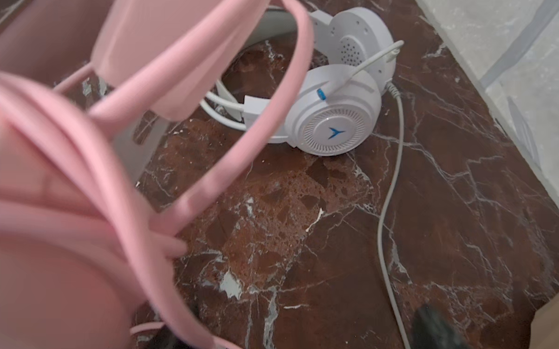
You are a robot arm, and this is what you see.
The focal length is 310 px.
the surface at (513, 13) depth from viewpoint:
39.1 centimeters
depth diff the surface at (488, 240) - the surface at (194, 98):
22.5 centimeters
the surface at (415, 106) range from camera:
39.0 centimeters
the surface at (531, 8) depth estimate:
36.7 centimeters
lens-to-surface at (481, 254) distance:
30.5 centimeters
